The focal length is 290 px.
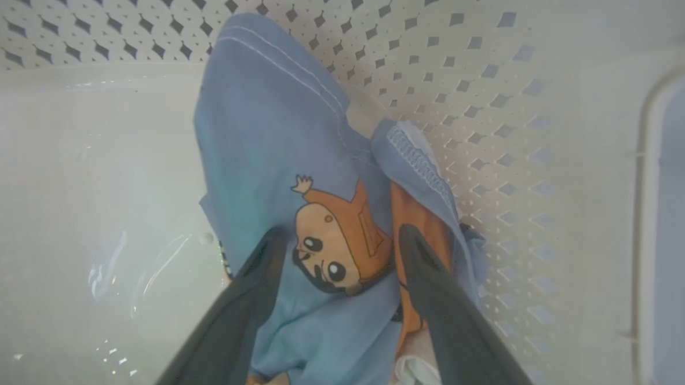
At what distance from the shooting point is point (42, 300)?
148mm

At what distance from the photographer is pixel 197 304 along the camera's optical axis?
168 mm

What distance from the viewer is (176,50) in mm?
135

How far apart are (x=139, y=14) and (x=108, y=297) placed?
146 mm

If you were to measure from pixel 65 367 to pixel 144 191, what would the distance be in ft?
0.343

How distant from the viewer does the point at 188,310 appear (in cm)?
16.7

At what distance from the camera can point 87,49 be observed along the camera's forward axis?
129 millimetres

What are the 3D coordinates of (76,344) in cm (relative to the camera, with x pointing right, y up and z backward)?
(-14.5, -8.3, -15.2)

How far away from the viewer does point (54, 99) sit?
0.464ft

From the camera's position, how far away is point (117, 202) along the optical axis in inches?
6.13

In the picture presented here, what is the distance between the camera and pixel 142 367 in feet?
0.520

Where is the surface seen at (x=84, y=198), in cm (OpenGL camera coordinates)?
(-13.9, -0.3, -15.1)

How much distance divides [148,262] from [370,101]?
153 millimetres

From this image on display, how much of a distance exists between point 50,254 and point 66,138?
63 mm
